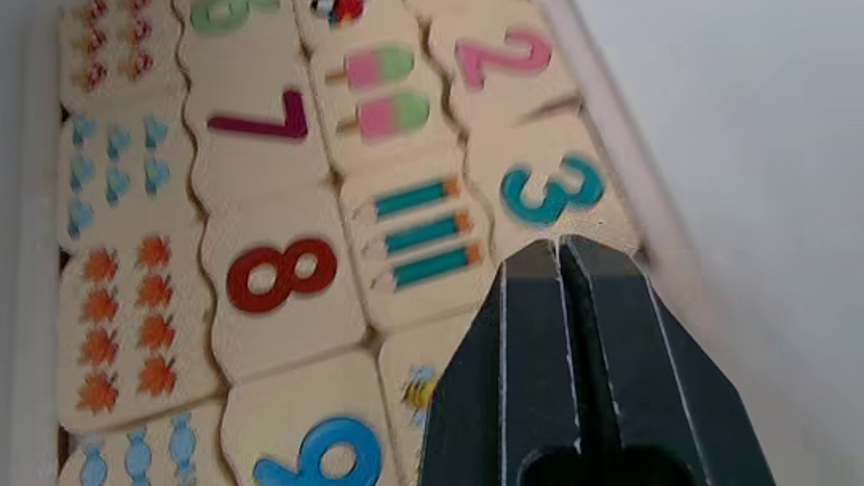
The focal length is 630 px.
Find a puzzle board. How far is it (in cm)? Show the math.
Position in the image: (356, 115)
Endpoints: (61, 259), (644, 248)
Size in pixels = sqrt((644 - 61)^2 + (259 - 248)^2) = 583 px
Real size ≈ 11.7 cm
Distance = focal length * real size / size in pixels = 630 * 11.7 / 583 = 12.6 cm
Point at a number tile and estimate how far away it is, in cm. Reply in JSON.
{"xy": [307, 440], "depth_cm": 10.6}
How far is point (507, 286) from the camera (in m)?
0.080
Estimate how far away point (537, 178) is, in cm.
12.9
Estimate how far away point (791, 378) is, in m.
0.112
